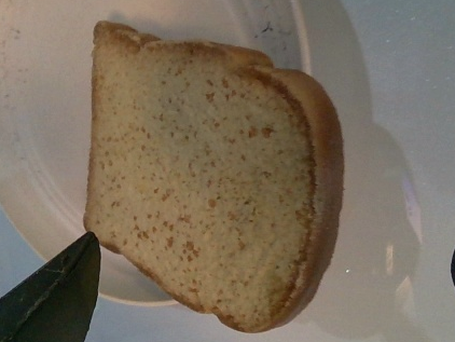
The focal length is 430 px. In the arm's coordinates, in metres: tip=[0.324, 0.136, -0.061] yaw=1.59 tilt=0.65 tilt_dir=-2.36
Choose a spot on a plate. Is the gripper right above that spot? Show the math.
Plate: at (36, 54)
Going straight down, the gripper lands at: (328, 215)
Gap right in the picture ≈ -0.198 m
Gap up in the picture ≈ 0.070 m
Picture right, in the arm's axes = (cos(yaw), sin(yaw)) = (cos(1.59), sin(1.59)) = (-0.019, 1.000)
Picture up, in the arm's axes = (-sin(yaw), cos(yaw)) = (-1.000, -0.019)
Move = gap right × picture right + gap up × picture up = -0.198 × (-0.019, 1.000) + 0.070 × (-1.000, -0.019) = (-0.066, -0.199) m
Goal = tip + move = (0.324, 0.136) + (-0.066, -0.199) = (0.258, -0.063) m
Distance to move = √((-0.066)² + (-0.199)²) = 0.210 m
Lined up (within 0.02 m)? 0.210 ≥ 0.02, so no
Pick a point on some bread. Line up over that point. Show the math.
Bread: at (202, 183)
Going straight down, the gripper lands at: (328, 215)
Gap right in the picture ≈ -0.056 m
Gap up in the picture ≈ 0.004 m
Picture right, in the arm's axes = (cos(yaw), sin(yaw)) = (cos(1.59), sin(1.59)) = (-0.019, 1.000)
Picture up, in the arm's axes = (-sin(yaw), cos(yaw)) = (-1.000, -0.019)
Move = gap right × picture right + gap up × picture up = -0.056 × (-0.019, 1.000) + 0.004 × (-1.000, -0.019) = (-0.003, -0.056) m
Goal = tip + move = (0.324, 0.136) + (-0.003, -0.056) = (0.321, 0.080) m
Distance to move = √((-0.003)² + (-0.056)²) = 0.056 m
Lined up to begin with (within 0.02 m)? 0.056 ≥ 0.02, so no
